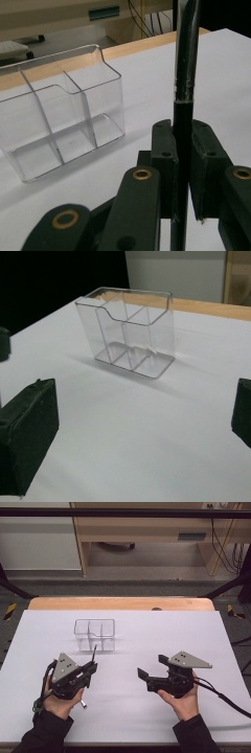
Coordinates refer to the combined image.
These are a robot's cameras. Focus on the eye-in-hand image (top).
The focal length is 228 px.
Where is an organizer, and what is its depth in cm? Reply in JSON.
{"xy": [46, 110], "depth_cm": 20.4}
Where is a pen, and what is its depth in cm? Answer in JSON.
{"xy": [183, 120], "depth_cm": 8.2}
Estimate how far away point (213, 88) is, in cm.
38.4
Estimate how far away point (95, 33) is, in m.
2.156
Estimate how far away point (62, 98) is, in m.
0.206
